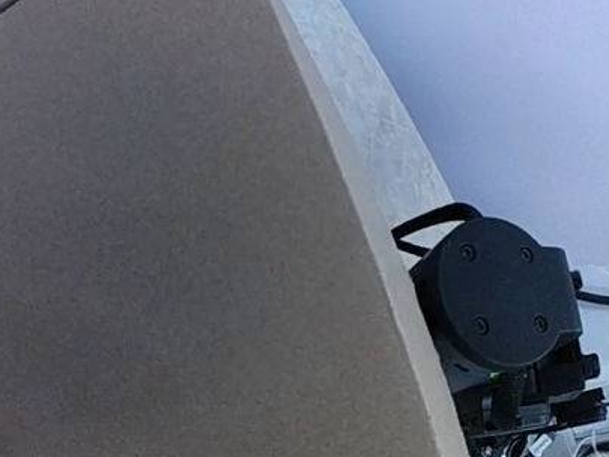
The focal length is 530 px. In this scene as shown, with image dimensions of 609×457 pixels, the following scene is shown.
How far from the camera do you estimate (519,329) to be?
6.87 inches

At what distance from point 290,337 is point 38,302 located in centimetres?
6.8

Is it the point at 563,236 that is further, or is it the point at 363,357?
the point at 563,236

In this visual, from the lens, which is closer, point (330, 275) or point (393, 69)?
point (330, 275)

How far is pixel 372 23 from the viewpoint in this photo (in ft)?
2.291

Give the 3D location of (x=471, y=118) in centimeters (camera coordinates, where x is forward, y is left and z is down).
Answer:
(67.3, -22.2, -14.5)

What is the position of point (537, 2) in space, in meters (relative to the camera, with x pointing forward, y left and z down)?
(0.575, -0.293, -0.276)

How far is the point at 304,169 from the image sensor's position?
114 millimetres

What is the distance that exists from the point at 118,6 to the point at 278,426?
0.113 m

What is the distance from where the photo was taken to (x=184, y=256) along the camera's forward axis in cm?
11.8

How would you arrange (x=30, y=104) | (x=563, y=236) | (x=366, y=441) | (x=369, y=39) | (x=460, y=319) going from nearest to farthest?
(x=366, y=441), (x=30, y=104), (x=460, y=319), (x=563, y=236), (x=369, y=39)

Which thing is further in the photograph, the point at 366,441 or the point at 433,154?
the point at 433,154

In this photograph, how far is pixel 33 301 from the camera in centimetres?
12.6

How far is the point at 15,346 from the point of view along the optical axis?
127mm

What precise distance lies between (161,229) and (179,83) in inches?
1.39

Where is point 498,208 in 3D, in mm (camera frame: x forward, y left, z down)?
(693, -264, -28)

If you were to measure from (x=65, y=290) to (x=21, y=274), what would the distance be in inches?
0.63

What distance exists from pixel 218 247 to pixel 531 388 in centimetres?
18.7

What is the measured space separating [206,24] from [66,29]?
1.70 inches

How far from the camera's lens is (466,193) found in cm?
71.0

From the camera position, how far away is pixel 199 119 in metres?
0.120

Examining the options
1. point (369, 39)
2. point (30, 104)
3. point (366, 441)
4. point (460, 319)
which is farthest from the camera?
point (369, 39)

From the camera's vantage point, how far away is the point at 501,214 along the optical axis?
69.3 cm
